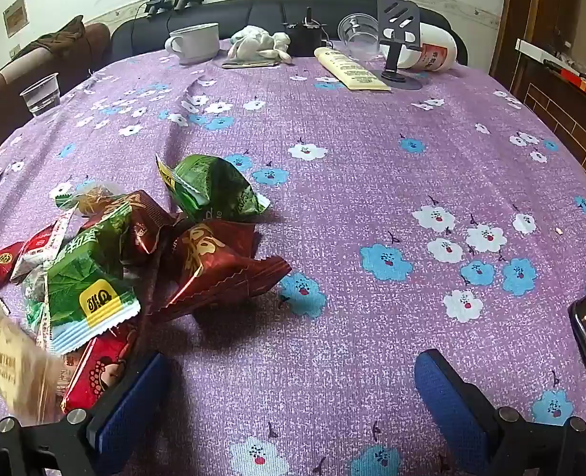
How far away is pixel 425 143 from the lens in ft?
0.75

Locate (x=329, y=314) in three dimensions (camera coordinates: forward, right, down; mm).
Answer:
(126, 16, 34)

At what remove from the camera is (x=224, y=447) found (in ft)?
0.28

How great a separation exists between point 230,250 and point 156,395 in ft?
0.20

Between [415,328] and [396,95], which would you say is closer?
[415,328]

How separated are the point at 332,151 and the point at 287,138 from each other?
0.04m

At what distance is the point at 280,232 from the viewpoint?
0.16 meters

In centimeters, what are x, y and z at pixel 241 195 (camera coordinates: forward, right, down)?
(15.8, -2.8, -2.3)

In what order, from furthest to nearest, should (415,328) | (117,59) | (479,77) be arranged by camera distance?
(117,59) → (479,77) → (415,328)

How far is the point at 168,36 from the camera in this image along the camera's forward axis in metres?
1.15

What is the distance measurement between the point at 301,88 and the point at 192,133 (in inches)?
5.75

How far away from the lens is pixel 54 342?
84 millimetres

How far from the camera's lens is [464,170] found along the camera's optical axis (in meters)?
0.20

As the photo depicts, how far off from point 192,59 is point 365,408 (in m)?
0.54

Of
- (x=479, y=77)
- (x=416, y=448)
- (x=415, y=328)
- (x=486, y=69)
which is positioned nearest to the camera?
(x=416, y=448)

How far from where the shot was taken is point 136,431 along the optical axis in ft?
0.23

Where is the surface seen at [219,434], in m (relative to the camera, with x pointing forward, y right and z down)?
(0.090, -0.028, 0.073)

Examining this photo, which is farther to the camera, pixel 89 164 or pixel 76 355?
pixel 89 164

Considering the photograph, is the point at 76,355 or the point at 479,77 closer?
the point at 76,355

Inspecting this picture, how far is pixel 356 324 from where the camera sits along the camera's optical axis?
4.85 inches

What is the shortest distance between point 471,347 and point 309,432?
0.268 ft

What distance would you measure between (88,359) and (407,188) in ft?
0.66

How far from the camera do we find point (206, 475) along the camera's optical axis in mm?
78
